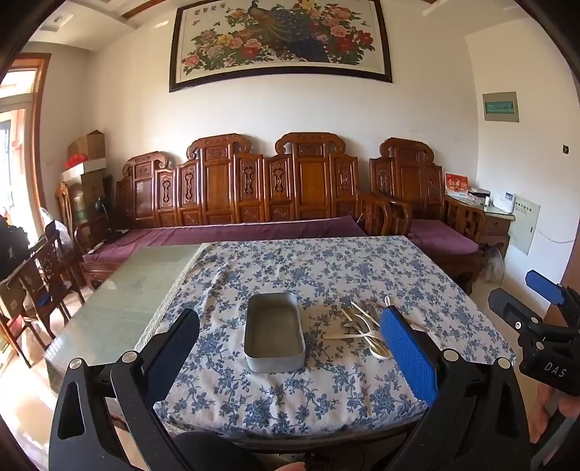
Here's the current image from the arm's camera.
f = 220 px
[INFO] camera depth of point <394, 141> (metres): 1.50
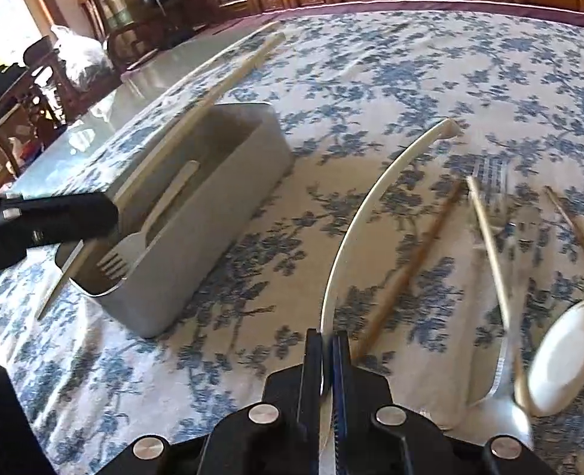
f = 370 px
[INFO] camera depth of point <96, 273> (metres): 0.29
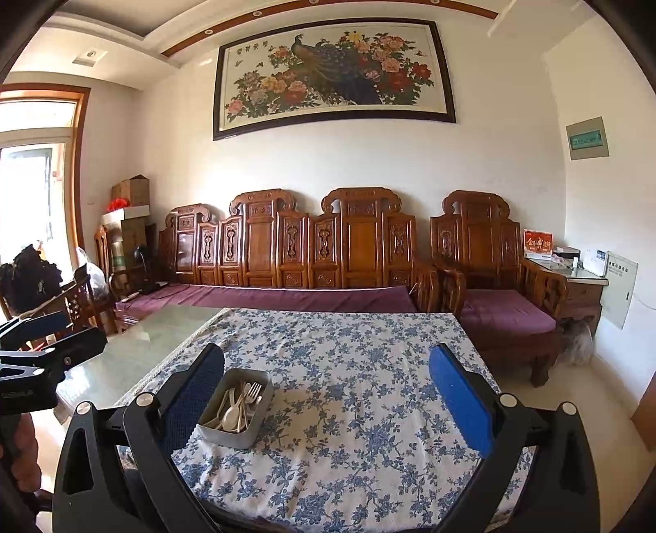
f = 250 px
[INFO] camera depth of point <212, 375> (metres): 0.09
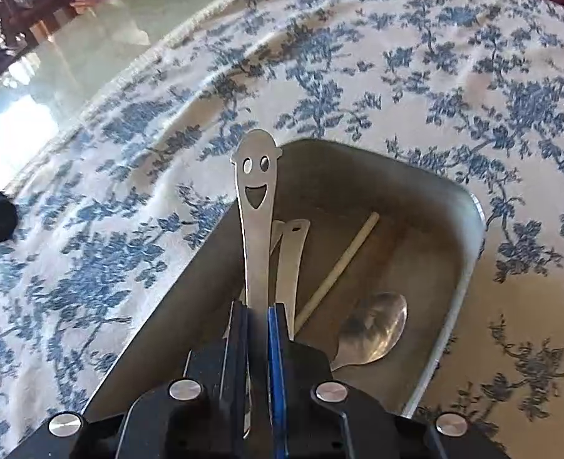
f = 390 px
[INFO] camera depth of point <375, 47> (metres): 0.35
